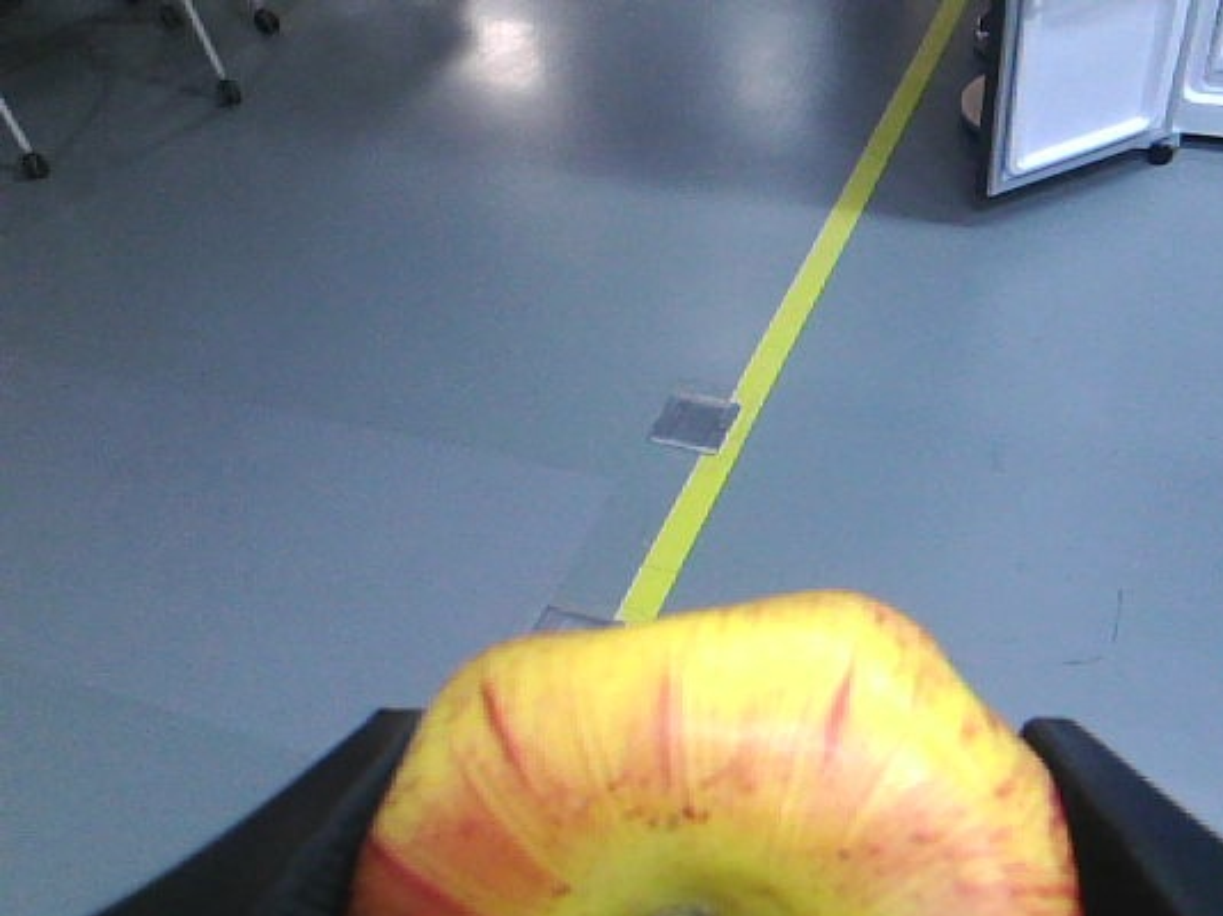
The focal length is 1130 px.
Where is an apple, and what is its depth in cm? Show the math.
Pixel: (729, 853)
Endpoints: (363, 846), (1068, 846)
Size in the image = 1068 − 363 = 705 px
Physical size ≈ 6.1 cm
Depth = focal length × physical size ÷ size in the image = 1130 × 6.1 ÷ 705 = 9.8 cm
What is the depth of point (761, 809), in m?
0.093
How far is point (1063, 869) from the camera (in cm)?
9.9
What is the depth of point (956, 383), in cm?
177.0
